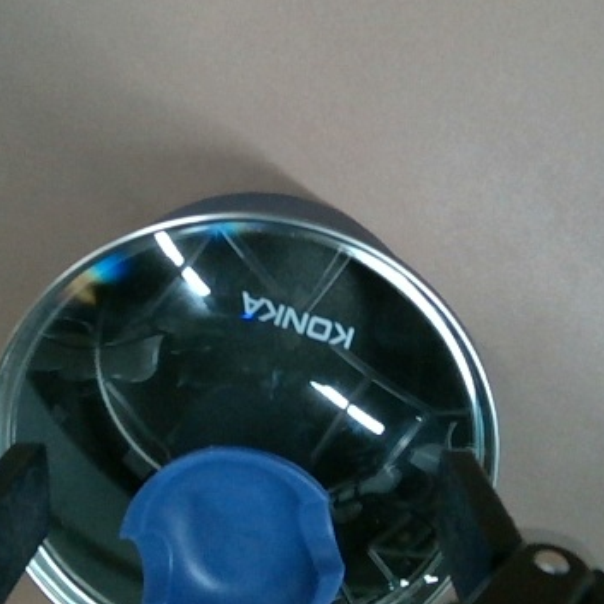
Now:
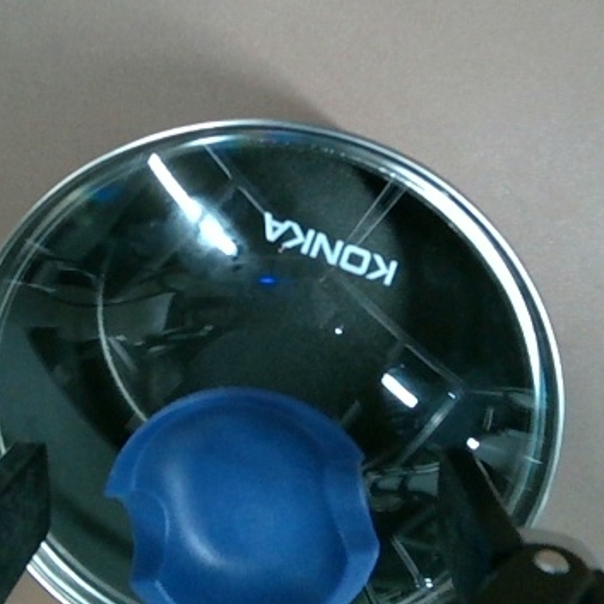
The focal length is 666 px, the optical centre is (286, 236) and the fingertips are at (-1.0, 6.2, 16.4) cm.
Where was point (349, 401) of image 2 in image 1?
[321, 434]
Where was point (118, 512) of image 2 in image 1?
[129, 548]
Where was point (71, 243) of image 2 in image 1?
[78, 316]
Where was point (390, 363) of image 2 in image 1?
[357, 400]
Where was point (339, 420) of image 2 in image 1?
[313, 453]
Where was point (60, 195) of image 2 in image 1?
[64, 283]
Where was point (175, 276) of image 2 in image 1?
[169, 342]
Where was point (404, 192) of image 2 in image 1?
[361, 262]
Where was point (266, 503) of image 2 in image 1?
[252, 536]
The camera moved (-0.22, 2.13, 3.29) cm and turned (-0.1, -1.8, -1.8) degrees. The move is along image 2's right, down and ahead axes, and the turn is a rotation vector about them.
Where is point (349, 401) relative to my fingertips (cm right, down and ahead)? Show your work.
In image 1: (321, 434)
Lens distortion: small
Without the rotation = (321, 434) rotated by (0.1, 1.8, 1.8) degrees = (336, 434)
Disparity in y = 434 - 401 = 33 px
Pixels from centre = 434 - 236 = 198 px
Depth = (focal length * move down - pixels from centre * move ahead) / disparity = (666 * 2.13 - 198 * 3.29) / 33 = (1418.58 - 651.42) / 33 = 767.16 / 33 = 23.2 cm
Right of the camera = (x - centre x) * depth / focal length = (349 - 286) * 23.2 / 666 = 2.2 cm
Down from the camera = (y - centre y) * depth / focal length = (401 - 236) * 23.2 / 666 = 5.7 cm
From the fingertips = (right, down, depth) - fingertips = (2.2, 5.7, 23.2) - (-1.0, 6.2, 16.4) = (3.2, -0.5, 6.8) cm
If I closed now, would that point be between the fingertips? no
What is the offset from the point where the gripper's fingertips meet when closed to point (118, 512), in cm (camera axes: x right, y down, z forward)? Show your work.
In image 1: (129, 548)
Lens distortion: small, but the parallax is too slight for a reliable depth
Depth ~ 21.5 cm
Right of the camera = (x - centre x) * depth / focal length = (118 - 286) * 21.5 / 666 = -5.4 cm
Down from the camera = (y - centre y) * depth / focal length = (512 - 236) * 21.5 / 666 = 8.9 cm
From the fingertips = (right, down, depth) - fingertips = (-5.4, 8.9, 21.5) - (-1.0, 6.2, 16.4) = (-4.4, 2.7, 5.1) cm
If I closed now, would that point be between the fingertips? no
